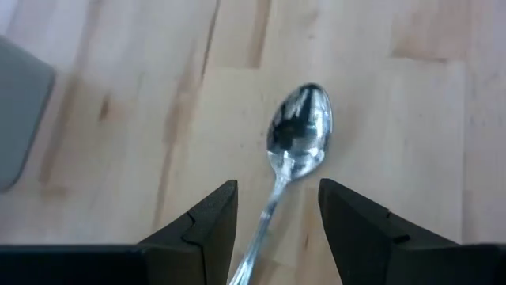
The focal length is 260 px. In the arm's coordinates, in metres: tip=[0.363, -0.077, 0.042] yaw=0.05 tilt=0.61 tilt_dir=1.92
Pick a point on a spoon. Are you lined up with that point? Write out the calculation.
Spoon: at (298, 136)
Going straight down, the gripper lands at: (289, 194)
Gap right in the image ≈ 0.008 m
Gap up in the image ≈ 0.032 m
Image right, in the arm's axes = (cos(yaw), sin(yaw)) = (cos(0.05), sin(0.05)) = (0.999, 0.050)
Image up, in the arm's axes = (-sin(yaw), cos(yaw)) = (-0.050, 0.999)
Move = gap right * image right + gap up * image up = 0.008 * (0.999, 0.050) + 0.032 * (-0.050, 0.999) = (0.006, 0.032) m
Goal = tip + move = (0.363, -0.077) + (0.006, 0.032) = (0.369, -0.045) m
Distance to move = sqrt(0.006^2 + 0.032^2) = 0.033 m
Lined up (within 0.02 m)? 0.033 >= 0.02, so no
